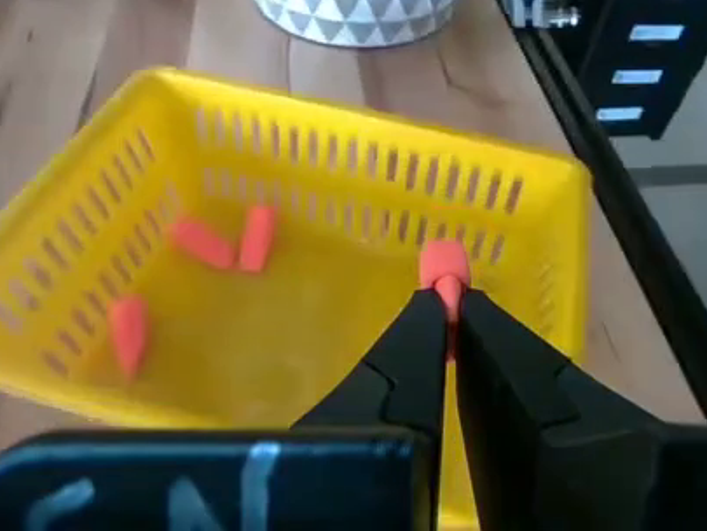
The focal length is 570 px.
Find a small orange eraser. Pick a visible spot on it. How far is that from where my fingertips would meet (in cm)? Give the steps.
Where the fingertips would meet: at (456, 320), depth: about 11.0 cm
Small orange eraser: at (126, 310), depth: about 18.7 cm
Ahead = object depth - fingertip depth = 18.7 - 11.0 = 7.7 cm
Right of the fingertips: about -10.2 cm
Down from the fingertips: about 1.0 cm
Total distance = sqrt(ahead^2 + right^2 + down^2) = sqrt(7.7^2 + (-10.2)^2 + 1.0^2) = 12.8 cm
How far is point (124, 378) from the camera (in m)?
0.177
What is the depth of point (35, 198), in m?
0.154
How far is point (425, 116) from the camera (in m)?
0.275
